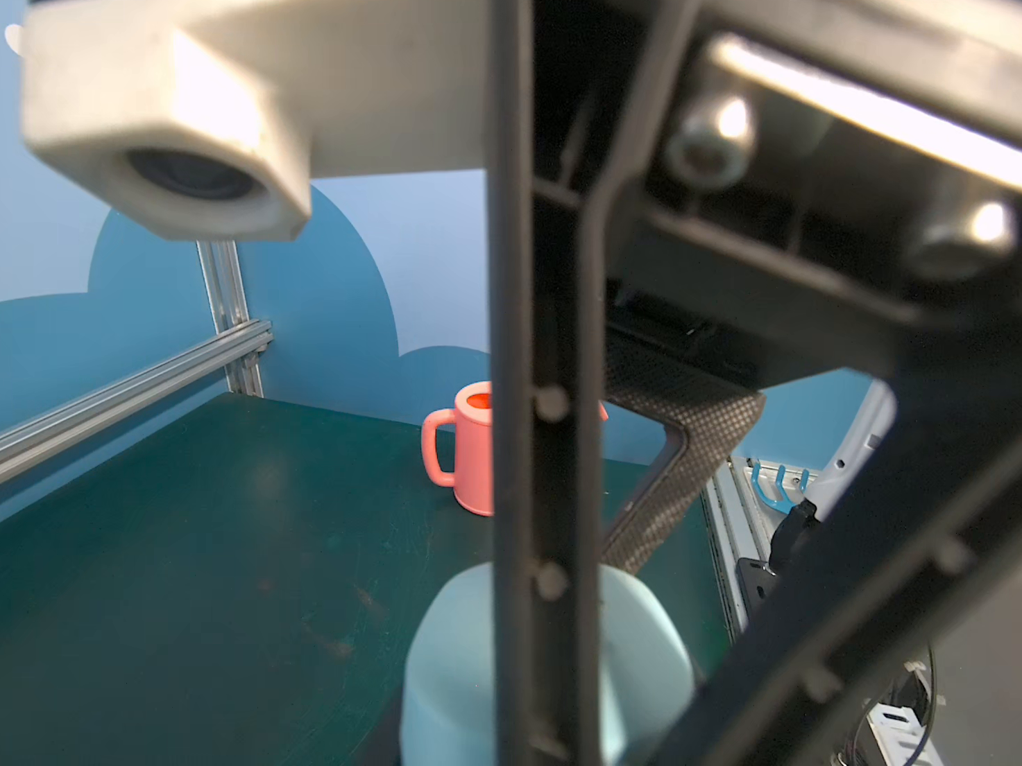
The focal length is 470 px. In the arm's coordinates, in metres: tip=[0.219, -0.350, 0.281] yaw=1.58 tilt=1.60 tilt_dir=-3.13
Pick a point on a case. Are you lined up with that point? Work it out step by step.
Case: pixel (447, 668)
Spot straight below the gripper: below the image
Gap right in the image ~ -0.015 m
Gap up in the image ~ -0.021 m (measured parallel to the ground, though from here the point appears above the landing spot)
Image right, in the arm's axes = (cos(yaw), sin(yaw)) = (cos(1.58), sin(1.58)) = (-0.009, 1.000)
Image up, in the arm's axes = (-sin(yaw), cos(yaw)) = (-1.000, -0.009)
Move = gap right * image right + gap up * image up = -0.015 * (-0.009, 1.000) + (-0.021) * (-1.000, -0.009) = (0.021, -0.015) m
Target = tip + move = (0.219, -0.350) + (0.021, -0.015) = (0.240, -0.365) m
Length of the move = sqrt(0.021**2 + (-0.015)**2) = 0.026 m
Lined up (within 0.02 m)? 0.026 >= 0.02, so no
